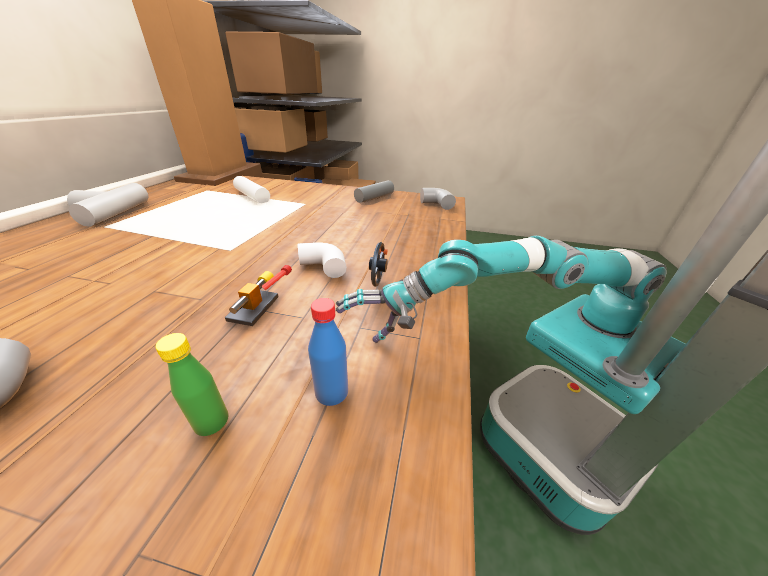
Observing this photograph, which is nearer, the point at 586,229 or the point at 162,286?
the point at 162,286

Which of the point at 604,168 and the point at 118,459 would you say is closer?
the point at 118,459

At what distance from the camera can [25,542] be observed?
1.158 ft

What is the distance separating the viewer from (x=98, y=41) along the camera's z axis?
1487mm

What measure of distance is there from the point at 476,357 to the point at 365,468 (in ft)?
4.311

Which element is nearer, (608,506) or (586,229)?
(608,506)

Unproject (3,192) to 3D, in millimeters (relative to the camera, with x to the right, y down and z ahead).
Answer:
(-1561, -392, 1214)

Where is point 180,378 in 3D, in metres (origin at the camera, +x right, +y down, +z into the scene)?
(-0.273, 0.122, 0.397)

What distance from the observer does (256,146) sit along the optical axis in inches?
81.20

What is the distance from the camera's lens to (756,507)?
107.1cm

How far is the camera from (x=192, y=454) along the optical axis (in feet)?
1.450

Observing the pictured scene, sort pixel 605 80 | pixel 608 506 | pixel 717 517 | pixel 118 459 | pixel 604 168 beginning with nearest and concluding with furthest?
pixel 118 459, pixel 608 506, pixel 717 517, pixel 605 80, pixel 604 168

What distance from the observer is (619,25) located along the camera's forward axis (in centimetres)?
207.8

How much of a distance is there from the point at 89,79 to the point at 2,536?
201.3 cm

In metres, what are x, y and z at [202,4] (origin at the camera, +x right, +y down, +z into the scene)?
(-0.853, -1.332, 1.390)

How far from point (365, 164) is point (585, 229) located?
2239mm

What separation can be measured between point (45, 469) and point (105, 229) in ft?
3.191

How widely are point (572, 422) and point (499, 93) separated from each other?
2.506 m

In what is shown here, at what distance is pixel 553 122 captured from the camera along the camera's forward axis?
2458 mm

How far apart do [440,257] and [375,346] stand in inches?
9.48

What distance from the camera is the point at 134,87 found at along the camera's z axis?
1.681 m

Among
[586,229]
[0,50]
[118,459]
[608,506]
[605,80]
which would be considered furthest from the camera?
[586,229]

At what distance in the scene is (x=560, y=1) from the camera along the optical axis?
6.813 feet
